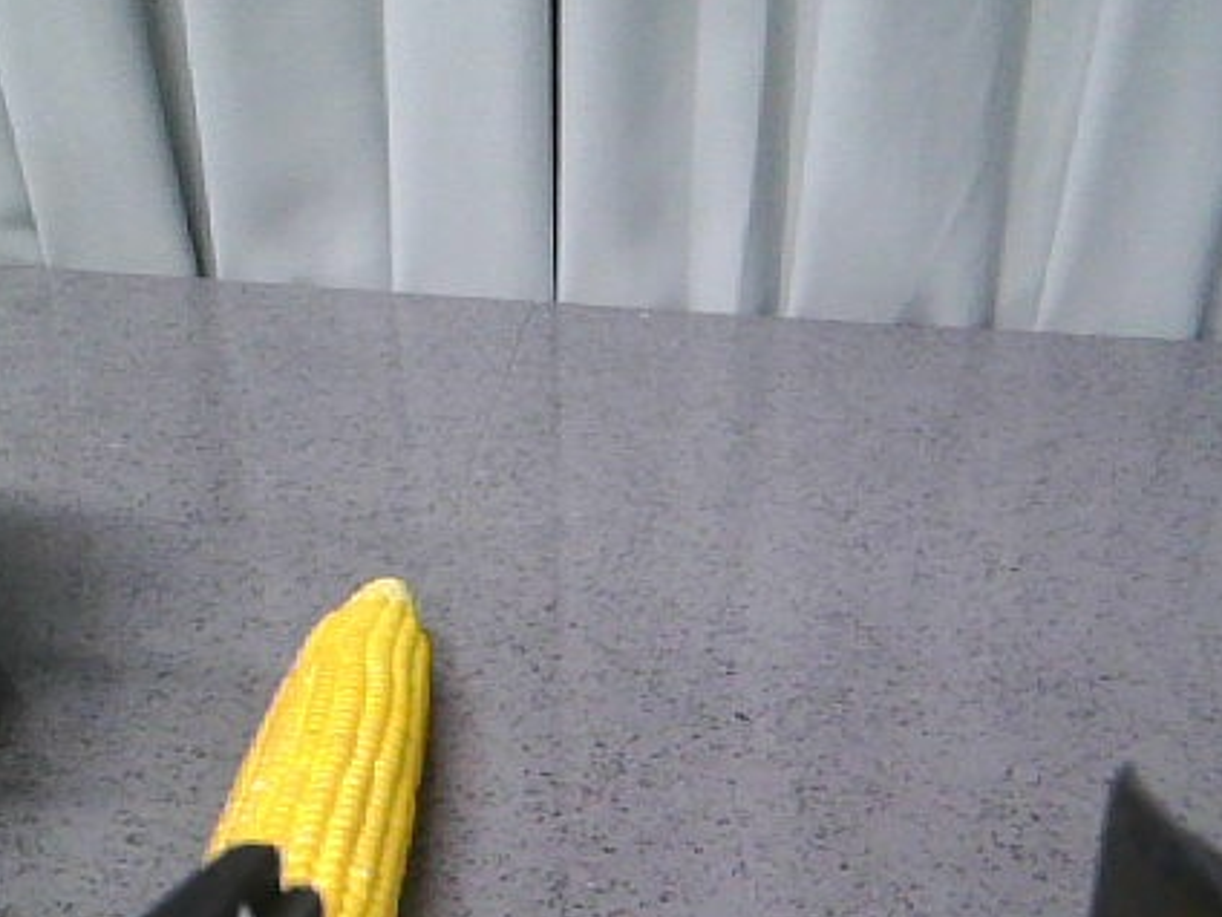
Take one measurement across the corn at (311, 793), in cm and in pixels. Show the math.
Real size ≈ 4.7 cm
Endpoints: (238, 780), (414, 813)
Size in pixels = √((414 - 238)² + (813 - 780)²) = 179 px
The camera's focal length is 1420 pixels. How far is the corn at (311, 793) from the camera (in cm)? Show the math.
Distance = focal length · real size / size in pixels = 1420 · 4.7 / 179 = 37.3 cm
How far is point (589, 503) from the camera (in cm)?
60.4
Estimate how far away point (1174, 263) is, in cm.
75.8
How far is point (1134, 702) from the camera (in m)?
0.50
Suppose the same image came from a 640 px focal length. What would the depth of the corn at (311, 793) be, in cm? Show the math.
Distance = focal length · real size / size in pixels = 640 · 4.7 / 179 = 16.8 cm
